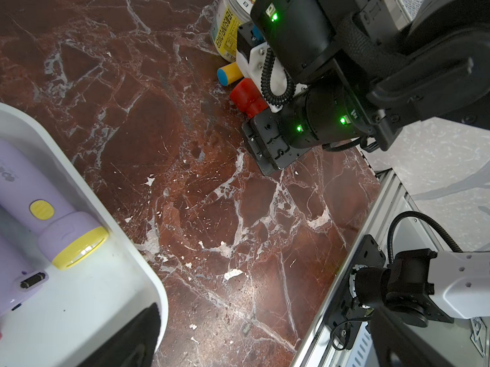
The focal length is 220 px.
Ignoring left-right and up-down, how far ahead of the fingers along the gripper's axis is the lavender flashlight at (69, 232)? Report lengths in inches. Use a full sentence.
Looking down the gripper's axis, the fingertips are behind the lavender flashlight at (69, 232) by 4 inches.
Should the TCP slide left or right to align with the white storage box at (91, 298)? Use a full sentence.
In the photo, the white storage box at (91, 298) is found to the left of the gripper.
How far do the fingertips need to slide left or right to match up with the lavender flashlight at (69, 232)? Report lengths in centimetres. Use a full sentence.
Compared with the fingertips, the lavender flashlight at (69, 232) sits off to the side by 17 centimetres to the left.
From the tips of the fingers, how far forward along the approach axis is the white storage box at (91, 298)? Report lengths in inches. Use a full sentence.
Along the tool axis, the white storage box at (91, 298) sits beyond the tool tip by 4 inches.
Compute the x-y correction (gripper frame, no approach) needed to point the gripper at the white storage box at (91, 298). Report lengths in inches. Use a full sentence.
The sideways and vertical offset from the gripper's axis to the white storage box at (91, 298) is 7 inches to the left and 4 inches down.
